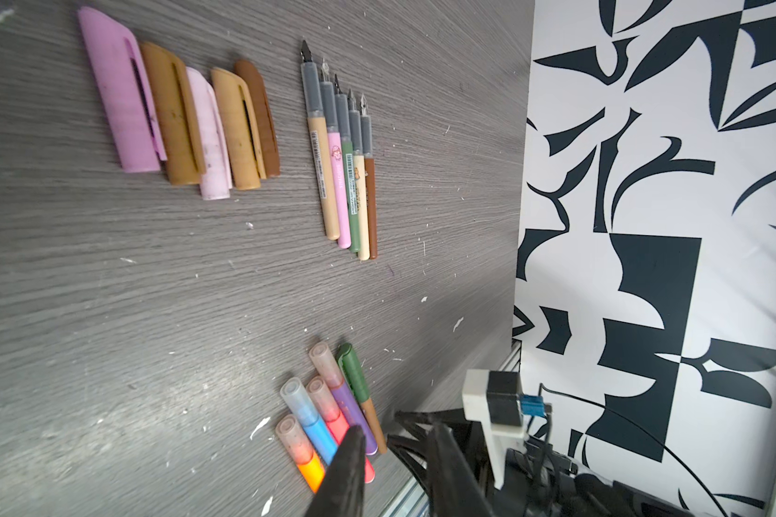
1. In the wrist-mounted camera's picture, how far above or below the tool's aim does the tan pen at 310,71 appear? I need it in inches.
up 4.1 in
2. Distance from the end of the fingers to the green cap at 347,359, please. I need it in inches.
6.9 in
3. What vertical offset, in the gripper frame, lies between the mauve-pink pen cap at 111,45 and the gripper's approach axis? I need it in inches.
up 4.2 in
